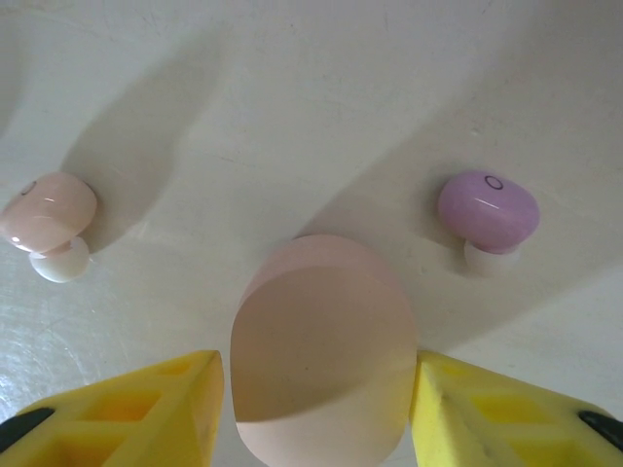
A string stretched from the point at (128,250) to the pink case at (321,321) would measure 6 cm.
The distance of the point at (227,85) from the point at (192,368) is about 6 cm.
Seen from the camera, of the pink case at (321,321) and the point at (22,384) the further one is the point at (22,384).
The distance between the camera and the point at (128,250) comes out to 10 cm.
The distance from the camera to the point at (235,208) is 10 cm.
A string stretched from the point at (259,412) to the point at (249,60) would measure 8 cm.
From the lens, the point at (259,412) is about 9 cm away.
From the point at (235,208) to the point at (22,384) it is 9 cm.
